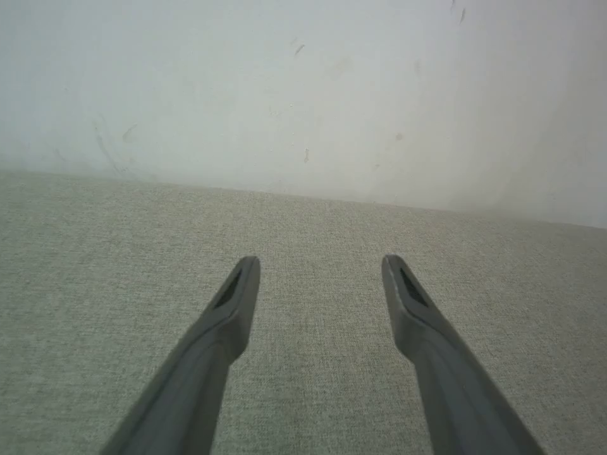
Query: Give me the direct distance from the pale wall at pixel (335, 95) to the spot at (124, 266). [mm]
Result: approx. 302 mm
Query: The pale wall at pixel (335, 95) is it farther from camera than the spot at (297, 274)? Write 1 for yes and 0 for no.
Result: 1
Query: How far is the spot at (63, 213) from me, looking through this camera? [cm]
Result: approx. 25.2 cm
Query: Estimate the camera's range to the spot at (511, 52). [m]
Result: approx. 0.358 m
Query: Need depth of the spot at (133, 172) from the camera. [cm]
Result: approx. 44.3 cm
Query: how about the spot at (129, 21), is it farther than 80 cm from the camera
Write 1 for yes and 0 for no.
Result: 0
